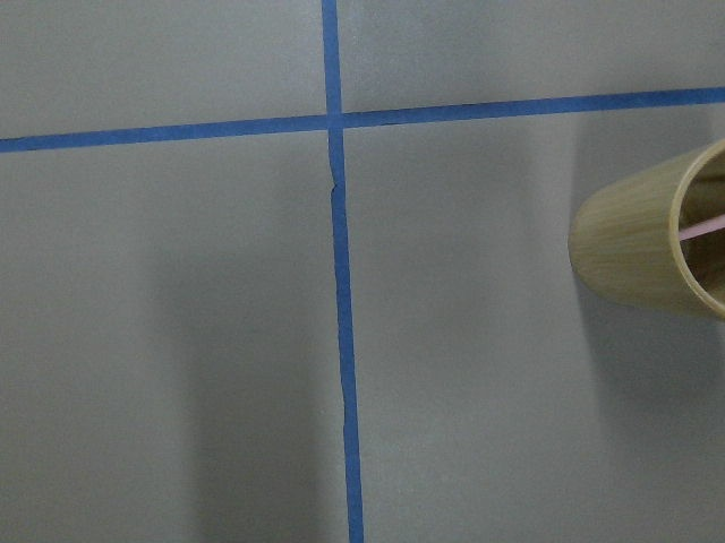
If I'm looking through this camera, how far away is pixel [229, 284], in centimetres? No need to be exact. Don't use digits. Thirty-six centimetres.
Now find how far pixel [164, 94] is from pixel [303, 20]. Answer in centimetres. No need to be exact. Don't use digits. Eleven centimetres.
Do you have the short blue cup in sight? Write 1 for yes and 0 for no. 0
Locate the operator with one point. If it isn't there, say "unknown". unknown
